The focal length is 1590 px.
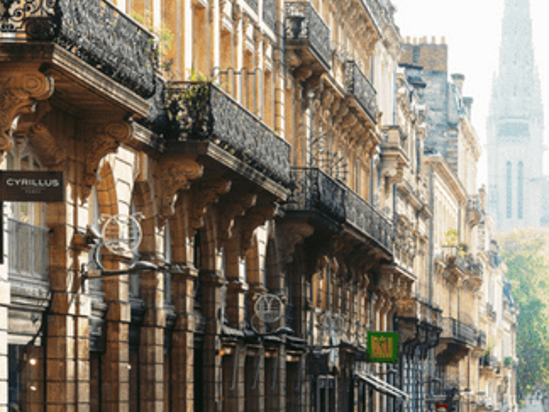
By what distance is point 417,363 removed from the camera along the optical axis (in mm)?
68659

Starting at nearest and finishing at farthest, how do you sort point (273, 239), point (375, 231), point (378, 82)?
point (273, 239) → point (375, 231) → point (378, 82)

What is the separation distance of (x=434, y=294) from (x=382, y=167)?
21.7 meters

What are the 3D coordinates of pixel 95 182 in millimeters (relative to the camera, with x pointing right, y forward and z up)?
(-2479, 22276, 330)

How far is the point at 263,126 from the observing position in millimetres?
29896

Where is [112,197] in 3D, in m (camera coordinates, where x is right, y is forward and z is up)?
(-2.38, 23.57, 0.12)

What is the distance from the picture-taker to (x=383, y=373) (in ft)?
181

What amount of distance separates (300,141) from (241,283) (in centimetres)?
741

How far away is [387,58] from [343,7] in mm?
11858

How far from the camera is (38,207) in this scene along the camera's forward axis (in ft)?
68.4

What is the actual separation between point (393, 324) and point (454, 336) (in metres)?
20.0

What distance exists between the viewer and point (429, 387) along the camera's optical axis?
73537 mm

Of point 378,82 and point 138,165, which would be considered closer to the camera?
point 138,165

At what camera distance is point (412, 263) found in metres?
62.2

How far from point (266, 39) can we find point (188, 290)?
29.9 feet

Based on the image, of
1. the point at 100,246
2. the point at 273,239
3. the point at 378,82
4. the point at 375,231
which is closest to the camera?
the point at 100,246

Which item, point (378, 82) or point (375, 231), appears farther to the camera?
point (378, 82)

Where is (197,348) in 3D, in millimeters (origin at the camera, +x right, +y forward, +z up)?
(-1395, 28930, -2582)

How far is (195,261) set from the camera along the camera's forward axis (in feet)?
96.3

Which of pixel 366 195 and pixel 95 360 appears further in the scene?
pixel 366 195

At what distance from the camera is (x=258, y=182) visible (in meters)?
29.4

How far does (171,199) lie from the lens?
25964 millimetres

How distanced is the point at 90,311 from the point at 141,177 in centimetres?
318
